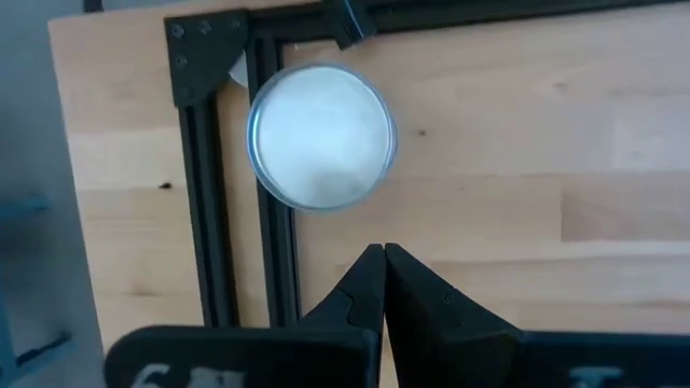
The distance from the camera to the surface at (535, 134) is 232 mm.
The range from the camera to the can at (321, 135) is 160 mm.
The surface at (122, 192) and the can at (321, 135) are 221 mm apart.
